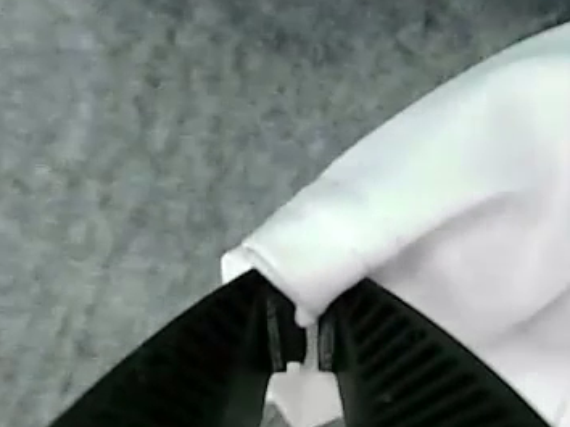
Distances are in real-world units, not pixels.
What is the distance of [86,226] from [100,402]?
0.07 m

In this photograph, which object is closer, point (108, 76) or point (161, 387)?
point (161, 387)

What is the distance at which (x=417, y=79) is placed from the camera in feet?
0.50

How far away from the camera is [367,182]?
0.445 ft

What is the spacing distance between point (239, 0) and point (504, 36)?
5.6 cm

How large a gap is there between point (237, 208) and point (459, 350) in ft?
0.23

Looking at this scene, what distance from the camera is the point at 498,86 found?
0.452ft

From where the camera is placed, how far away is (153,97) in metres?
0.16

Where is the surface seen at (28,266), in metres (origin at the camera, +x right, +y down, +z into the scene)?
(-0.055, 0.011, 0.166)

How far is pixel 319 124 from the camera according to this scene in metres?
0.16

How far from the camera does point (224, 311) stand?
0.12 metres

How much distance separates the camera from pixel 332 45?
0.497 ft

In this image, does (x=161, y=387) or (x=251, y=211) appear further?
(x=251, y=211)

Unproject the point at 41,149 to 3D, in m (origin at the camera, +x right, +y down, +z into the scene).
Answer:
(-0.051, -0.014, 0.159)

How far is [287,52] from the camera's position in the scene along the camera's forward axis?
152mm

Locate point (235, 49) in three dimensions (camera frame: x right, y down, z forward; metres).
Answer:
(-0.010, -0.034, 0.153)

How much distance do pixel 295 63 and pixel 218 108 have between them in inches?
0.75

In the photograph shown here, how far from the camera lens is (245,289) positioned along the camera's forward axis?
0.403 feet

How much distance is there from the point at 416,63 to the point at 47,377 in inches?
4.21
